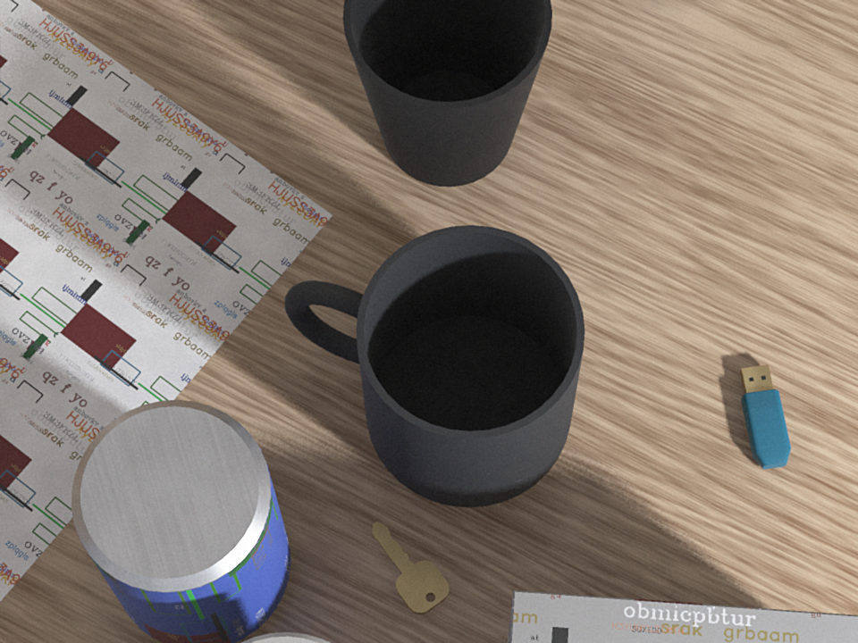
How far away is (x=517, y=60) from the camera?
0.894 m

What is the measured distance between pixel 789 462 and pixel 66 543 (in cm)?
30.8

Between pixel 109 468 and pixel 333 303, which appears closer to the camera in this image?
pixel 109 468

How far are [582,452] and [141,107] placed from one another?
0.257m

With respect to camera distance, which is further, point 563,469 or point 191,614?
point 563,469

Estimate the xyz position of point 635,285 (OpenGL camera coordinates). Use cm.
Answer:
(9.1, 1.6, -90.2)

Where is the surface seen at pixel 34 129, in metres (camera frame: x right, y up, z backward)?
(-0.179, 0.088, -0.933)

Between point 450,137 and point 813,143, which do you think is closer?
point 450,137

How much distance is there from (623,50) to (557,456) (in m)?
0.201

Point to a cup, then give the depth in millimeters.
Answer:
[448, 70], 937 millimeters

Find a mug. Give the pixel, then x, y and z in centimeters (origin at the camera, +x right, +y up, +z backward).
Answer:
(459,361), at (1.3, -1.7, -88.6)

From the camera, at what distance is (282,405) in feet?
2.900

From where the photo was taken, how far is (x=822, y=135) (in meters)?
0.928

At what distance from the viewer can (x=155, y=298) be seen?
0.902m

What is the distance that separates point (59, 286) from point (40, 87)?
10.0cm

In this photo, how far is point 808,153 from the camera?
92.5 cm

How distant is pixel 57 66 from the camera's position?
0.944 m

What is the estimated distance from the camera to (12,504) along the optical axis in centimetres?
86.9

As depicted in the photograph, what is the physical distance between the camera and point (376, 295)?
31.87 inches
